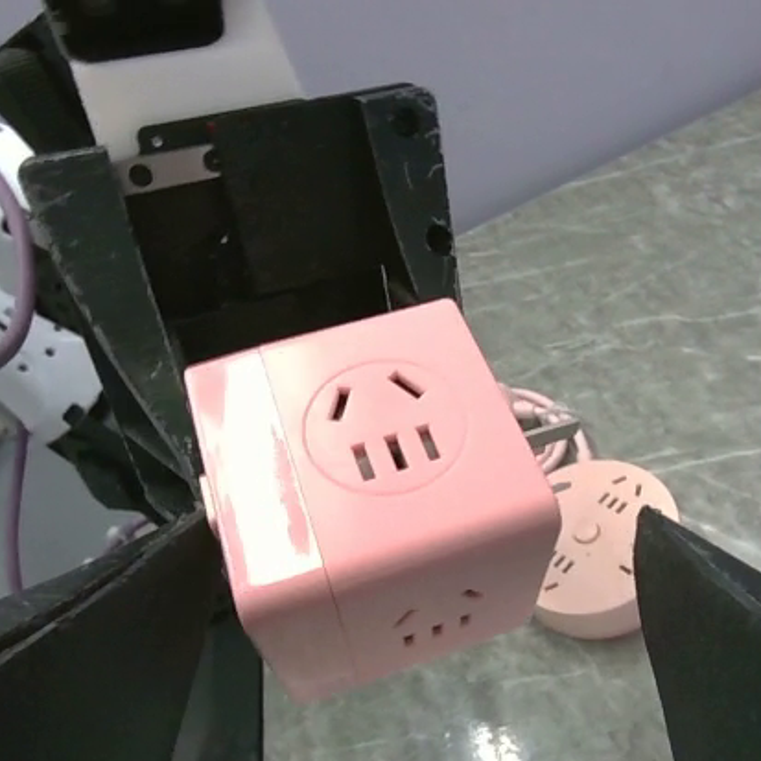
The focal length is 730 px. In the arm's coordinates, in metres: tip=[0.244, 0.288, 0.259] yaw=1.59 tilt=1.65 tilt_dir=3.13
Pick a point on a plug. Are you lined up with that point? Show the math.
Plug: pixel (380, 496)
Where the gripper would land if lowered straight down: (422, 527)
Gap right in the image: about 0.002 m
Gap up in the image: about -0.009 m (measured in the arm's xy plane; from this camera angle, the point appears above the landing spot)
Image right, in the arm's axes = (cos(yaw), sin(yaw)) = (cos(1.59), sin(1.59)) = (-0.019, 1.000)
Image up, in the arm's axes = (-sin(yaw), cos(yaw)) = (-1.000, -0.019)
Move = gap right * image right + gap up * image up = 0.002 * (-0.019, 1.000) + (-0.009) * (-1.000, -0.019) = (0.009, 0.002) m
New position = tip + move = (0.244, 0.288) + (0.009, 0.002) = (0.253, 0.290) m
Length of the move = sqrt(0.009^2 + 0.002^2) = 0.009 m
Lined up (within 0.02 m)? 0.009 < 0.02, so yes
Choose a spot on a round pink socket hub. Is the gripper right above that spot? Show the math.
Round pink socket hub: pixel (588, 590)
Where the gripper would land if lowered straight down: (422, 527)
Gap right in the image: about -0.007 m (measured in the arm's xy plane; from this camera angle, the point appears right of the landing spot)
Gap up in the image: about 0.117 m (measured in the arm's xy plane; from this camera angle, the point appears below the landing spot)
Image right, in the arm's axes = (cos(yaw), sin(yaw)) = (cos(1.59), sin(1.59)) = (-0.019, 1.000)
Image up, in the arm's axes = (-sin(yaw), cos(yaw)) = (-1.000, -0.019)
Move = gap right * image right + gap up * image up = -0.007 * (-0.019, 1.000) + 0.117 * (-1.000, -0.019) = (-0.117, -0.009) m
New position = tip + move = (0.244, 0.288) + (-0.117, -0.009) = (0.127, 0.279) m
Length of the move = sqrt((-0.117)^2 + (-0.009)^2) = 0.117 m
Lined up (within 0.02 m)? 0.117 >= 0.02, so no
